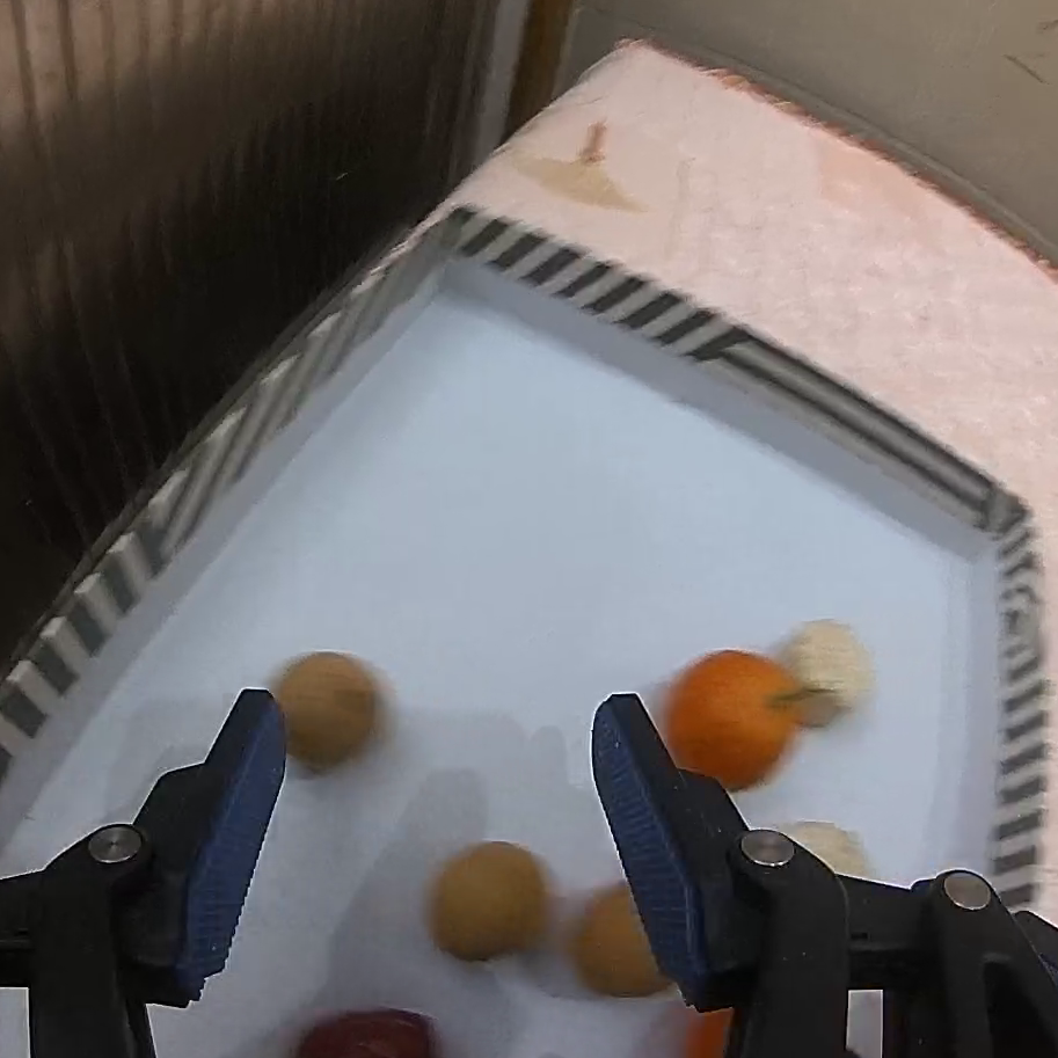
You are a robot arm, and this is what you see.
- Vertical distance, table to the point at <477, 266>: 0.018 m
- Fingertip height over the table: 0.024 m
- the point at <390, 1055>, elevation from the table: 0.016 m
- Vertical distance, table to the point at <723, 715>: 0.027 m
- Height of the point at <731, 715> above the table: 0.028 m
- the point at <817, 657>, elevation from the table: 0.017 m
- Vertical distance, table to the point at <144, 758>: 0.000 m
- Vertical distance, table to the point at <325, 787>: 0.000 m
